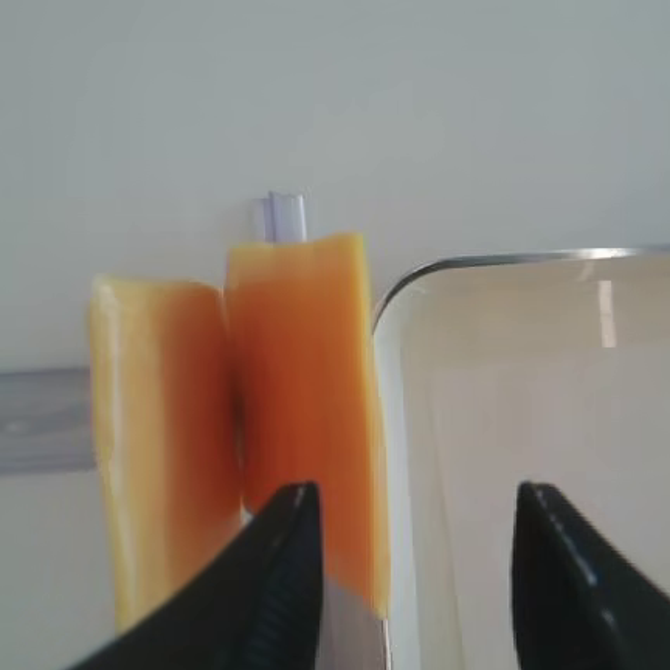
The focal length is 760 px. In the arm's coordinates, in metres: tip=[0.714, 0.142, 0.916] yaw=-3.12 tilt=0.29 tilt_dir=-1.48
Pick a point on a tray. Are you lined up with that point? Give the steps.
Tray: pixel (661, 436)
Going straight down, the gripper lands at: (422, 392)
Gap right in the picture ≈ 0.079 m
Gap up in the picture ≈ -0.015 m
Picture right, in the arm's axes = (cos(yaw), sin(yaw)) = (cos(-3.12), sin(-3.12)) = (-1.000, -0.022)
Picture up, in the arm's axes = (-sin(yaw), cos(yaw)) = (0.022, -1.000)
Move = gap right * picture right + gap up * picture up = 0.079 * (-1.000, -0.022) + (-0.015) * (0.022, -1.000) = (-0.079, 0.013) m
Target = tip + move = (0.714, 0.142) + (-0.079, 0.013) = (0.635, 0.155) m
Length of the move = sqrt((-0.079)^2 + 0.013^2) = 0.080 m
Lined up (within 0.02 m)? 0.080 >= 0.02, so no
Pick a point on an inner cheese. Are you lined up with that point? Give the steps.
Inner cheese: pixel (306, 390)
Going straight down, the gripper lands at: (422, 392)
Gap right in the picture ≈ -0.028 m
Gap up in the picture ≈ 0.011 m
Picture right, in the arm's axes = (cos(yaw), sin(yaw)) = (cos(-3.12), sin(-3.12)) = (-1.000, -0.022)
Picture up, in the arm's axes = (-sin(yaw), cos(yaw)) = (0.022, -1.000)
Move = gap right * picture right + gap up * picture up = -0.028 * (-1.000, -0.022) + 0.011 * (0.022, -1.000) = (0.028, -0.010) m
Target = tip + move = (0.714, 0.142) + (0.028, -0.010) = (0.742, 0.132) m
Length of the move = sqrt(0.028^2 + (-0.010)^2) = 0.030 m
Lined up (within 0.02 m)? 0.030 >= 0.02, so no
